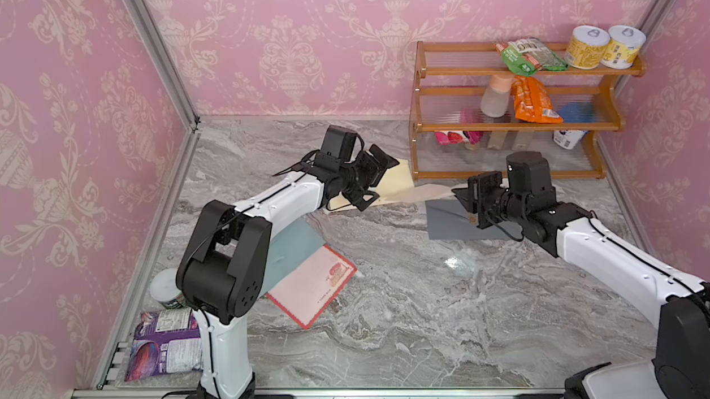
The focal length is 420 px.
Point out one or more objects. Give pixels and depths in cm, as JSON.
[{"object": "orange snack bag", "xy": [532, 103], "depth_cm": 100.2}, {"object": "red bordered pink card", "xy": [324, 274], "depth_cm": 93.0}, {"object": "green snack packet", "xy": [527, 55], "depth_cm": 89.2}, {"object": "magenta pink item", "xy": [442, 137], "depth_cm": 110.6}, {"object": "pink beige bottle", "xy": [494, 100], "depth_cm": 100.0}]
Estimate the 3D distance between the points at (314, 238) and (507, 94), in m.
0.564
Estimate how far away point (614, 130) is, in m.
1.009
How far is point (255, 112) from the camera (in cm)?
125.0
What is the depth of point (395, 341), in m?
0.839
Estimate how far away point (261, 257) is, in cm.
53.2
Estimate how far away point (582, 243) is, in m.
0.577
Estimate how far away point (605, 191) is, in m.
1.070
